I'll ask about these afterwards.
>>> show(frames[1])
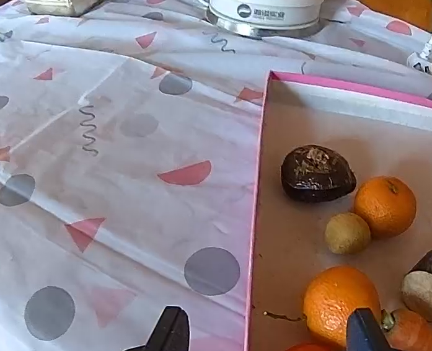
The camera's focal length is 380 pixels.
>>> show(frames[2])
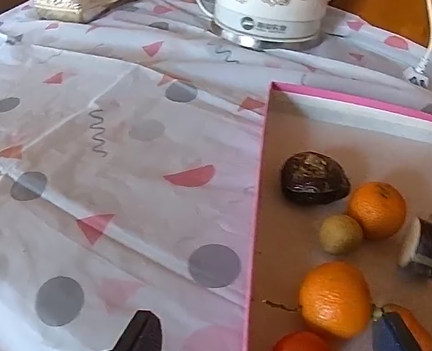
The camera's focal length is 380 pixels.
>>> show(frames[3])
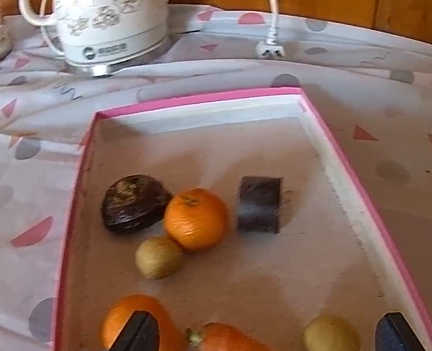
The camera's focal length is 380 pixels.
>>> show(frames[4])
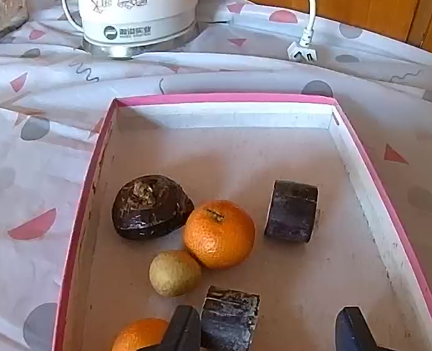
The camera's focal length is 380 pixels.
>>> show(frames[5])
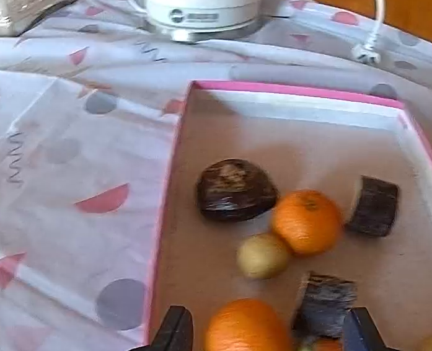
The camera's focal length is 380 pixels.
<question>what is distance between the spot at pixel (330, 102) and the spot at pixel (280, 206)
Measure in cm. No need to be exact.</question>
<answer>Just about 14 centimetres.</answer>
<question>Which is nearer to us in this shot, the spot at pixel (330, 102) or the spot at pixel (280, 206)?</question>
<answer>Looks like the spot at pixel (280, 206).</answer>
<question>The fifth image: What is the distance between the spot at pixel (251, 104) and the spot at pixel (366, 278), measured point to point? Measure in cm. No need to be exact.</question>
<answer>Just about 17 centimetres.</answer>
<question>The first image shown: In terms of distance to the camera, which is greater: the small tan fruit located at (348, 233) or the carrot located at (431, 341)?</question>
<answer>I'd go with the small tan fruit.</answer>
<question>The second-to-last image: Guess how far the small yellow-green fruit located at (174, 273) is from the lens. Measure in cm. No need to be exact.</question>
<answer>Looks like 19 centimetres.</answer>
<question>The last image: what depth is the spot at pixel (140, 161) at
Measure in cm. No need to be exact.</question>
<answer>Looks like 28 centimetres.</answer>
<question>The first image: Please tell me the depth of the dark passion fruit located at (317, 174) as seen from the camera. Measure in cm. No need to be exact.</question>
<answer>About 23 centimetres.</answer>
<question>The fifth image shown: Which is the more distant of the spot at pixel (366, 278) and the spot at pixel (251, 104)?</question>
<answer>The spot at pixel (251, 104) sits farther back.</answer>
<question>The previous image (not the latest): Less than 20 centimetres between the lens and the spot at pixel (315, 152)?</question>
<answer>no</answer>
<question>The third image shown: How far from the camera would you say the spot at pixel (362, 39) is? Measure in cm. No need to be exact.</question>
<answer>It's roughly 47 centimetres from the lens.</answer>
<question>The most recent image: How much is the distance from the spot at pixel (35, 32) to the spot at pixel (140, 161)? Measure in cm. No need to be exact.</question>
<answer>It comes to 33 centimetres.</answer>
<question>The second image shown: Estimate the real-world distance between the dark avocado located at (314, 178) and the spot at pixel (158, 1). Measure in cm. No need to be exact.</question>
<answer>46 centimetres</answer>
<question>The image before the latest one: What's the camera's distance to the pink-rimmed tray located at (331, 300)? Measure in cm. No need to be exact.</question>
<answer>Roughly 20 centimetres.</answer>
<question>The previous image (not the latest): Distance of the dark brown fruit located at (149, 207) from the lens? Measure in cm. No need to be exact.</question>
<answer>The dark brown fruit located at (149, 207) sits about 22 centimetres away.</answer>
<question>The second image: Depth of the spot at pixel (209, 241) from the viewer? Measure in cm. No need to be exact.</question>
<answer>It's 23 centimetres away.</answer>
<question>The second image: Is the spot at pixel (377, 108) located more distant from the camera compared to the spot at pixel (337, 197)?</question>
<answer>yes</answer>
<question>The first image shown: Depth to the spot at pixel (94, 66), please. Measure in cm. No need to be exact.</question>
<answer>Approximately 37 centimetres.</answer>
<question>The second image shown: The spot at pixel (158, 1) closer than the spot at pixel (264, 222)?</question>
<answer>no</answer>
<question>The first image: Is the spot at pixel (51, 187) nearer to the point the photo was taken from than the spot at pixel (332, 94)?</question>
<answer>yes</answer>
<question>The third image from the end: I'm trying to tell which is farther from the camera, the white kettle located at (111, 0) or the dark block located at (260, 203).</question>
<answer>The white kettle is further.</answer>
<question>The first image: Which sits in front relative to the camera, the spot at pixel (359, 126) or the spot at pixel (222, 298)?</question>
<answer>The spot at pixel (222, 298) is in front.</answer>
